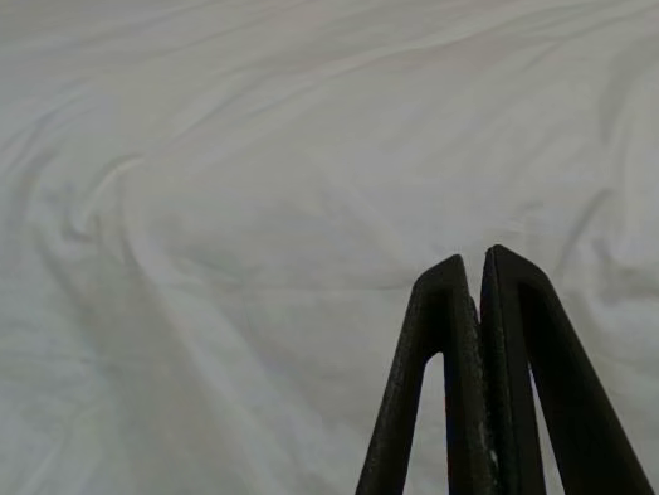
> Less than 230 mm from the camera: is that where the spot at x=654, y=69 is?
No
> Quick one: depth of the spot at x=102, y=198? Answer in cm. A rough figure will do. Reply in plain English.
From the viewpoint of this photo, the spot at x=102, y=198 is 51 cm away.
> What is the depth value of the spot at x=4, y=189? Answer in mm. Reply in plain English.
The distance from the camera to the spot at x=4, y=189 is 527 mm.
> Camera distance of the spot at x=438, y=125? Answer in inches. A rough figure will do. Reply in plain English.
The spot at x=438, y=125 sits 20 in from the camera.
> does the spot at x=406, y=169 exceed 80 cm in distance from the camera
No
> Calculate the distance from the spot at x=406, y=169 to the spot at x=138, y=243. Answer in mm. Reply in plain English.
Measured in 3D, the distance from the spot at x=406, y=169 to the spot at x=138, y=243 is 163 mm.
